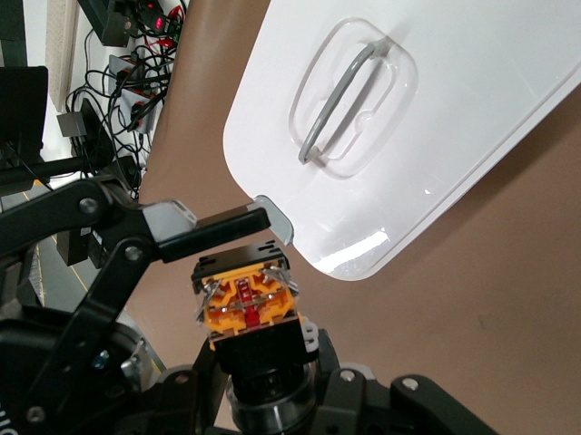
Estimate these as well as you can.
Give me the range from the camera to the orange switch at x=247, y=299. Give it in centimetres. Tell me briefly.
About 12.3 cm from the camera.
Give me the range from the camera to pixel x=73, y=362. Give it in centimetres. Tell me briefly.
About 11.2 cm from the camera.
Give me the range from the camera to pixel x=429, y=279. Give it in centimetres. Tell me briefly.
About 46.7 cm from the camera.
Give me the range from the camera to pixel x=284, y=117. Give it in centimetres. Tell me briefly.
About 34.5 cm from the camera.
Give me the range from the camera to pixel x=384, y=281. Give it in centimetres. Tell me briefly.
About 51.3 cm from the camera.
